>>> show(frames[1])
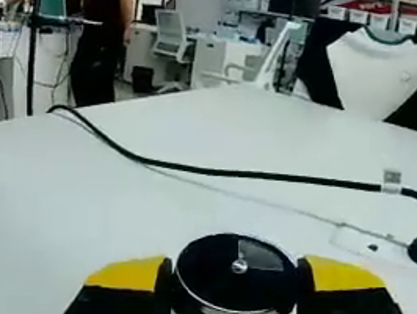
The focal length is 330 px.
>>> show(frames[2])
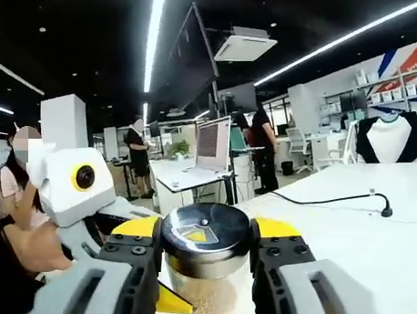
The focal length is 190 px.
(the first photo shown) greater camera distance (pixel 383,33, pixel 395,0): pixel 395,0
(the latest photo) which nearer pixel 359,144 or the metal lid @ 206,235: metal lid @ 206,235
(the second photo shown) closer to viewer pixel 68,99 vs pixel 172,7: pixel 172,7
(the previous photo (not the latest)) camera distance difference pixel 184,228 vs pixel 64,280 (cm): 8.0
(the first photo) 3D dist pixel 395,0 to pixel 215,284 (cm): 496.0
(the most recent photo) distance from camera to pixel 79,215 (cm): 14.4
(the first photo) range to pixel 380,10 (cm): 402.0
